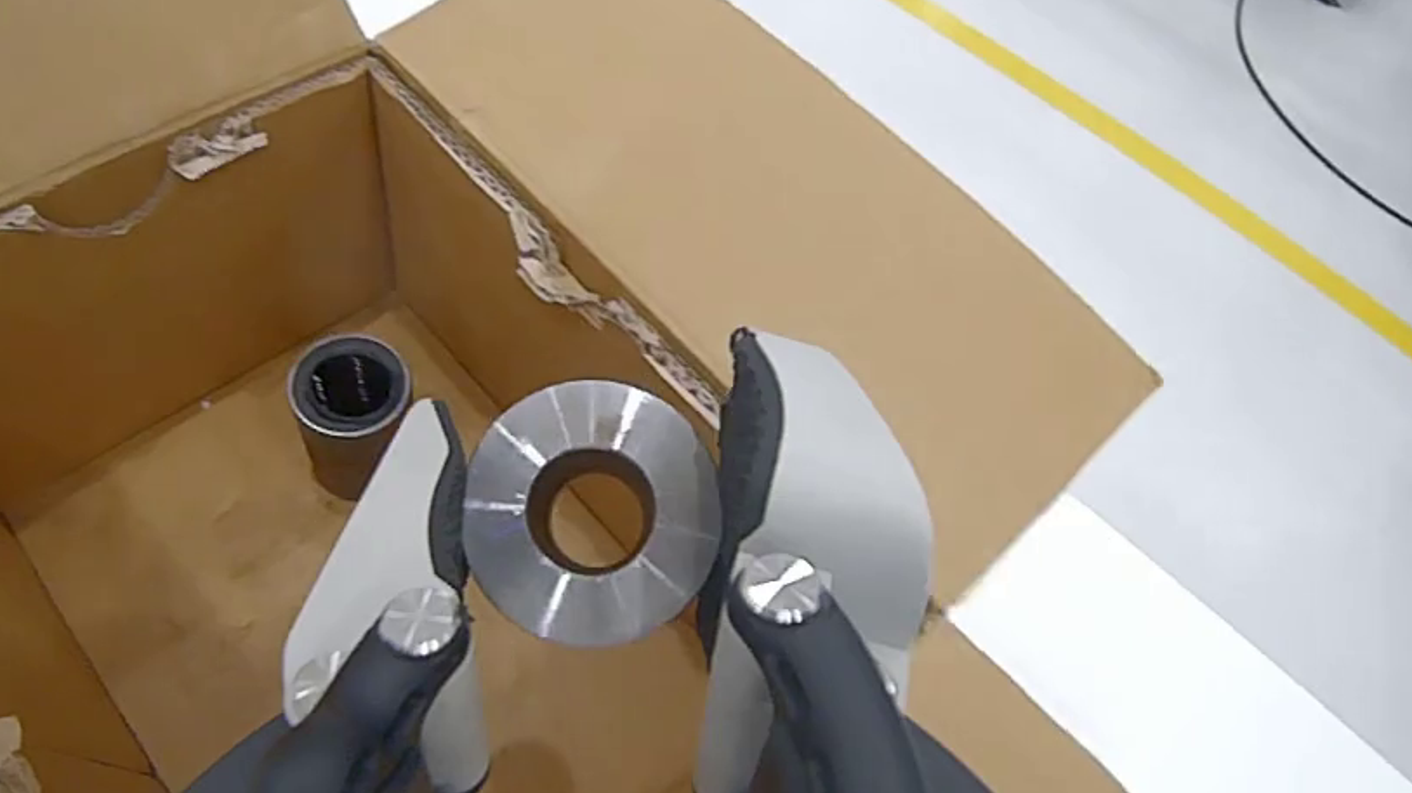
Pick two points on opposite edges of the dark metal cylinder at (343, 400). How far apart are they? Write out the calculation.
Actual size ≈ 6.1 cm
Endpoints: (309, 463), (377, 340)
Size in pixels = √((377 - 309)² + (463 - 340)²) = 141 px
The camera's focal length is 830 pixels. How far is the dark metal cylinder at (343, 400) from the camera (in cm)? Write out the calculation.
Distance from the camera = focal length × actual size / size in pixels = 830 × 6.1 / 141 = 35.9 cm
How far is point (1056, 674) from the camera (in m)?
0.41
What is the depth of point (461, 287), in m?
0.39
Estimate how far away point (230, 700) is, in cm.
34.6
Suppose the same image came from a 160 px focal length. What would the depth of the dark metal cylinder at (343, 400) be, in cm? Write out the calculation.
Distance from the camera = focal length × actual size / size in pixels = 160 × 6.1 / 141 = 6.9 cm
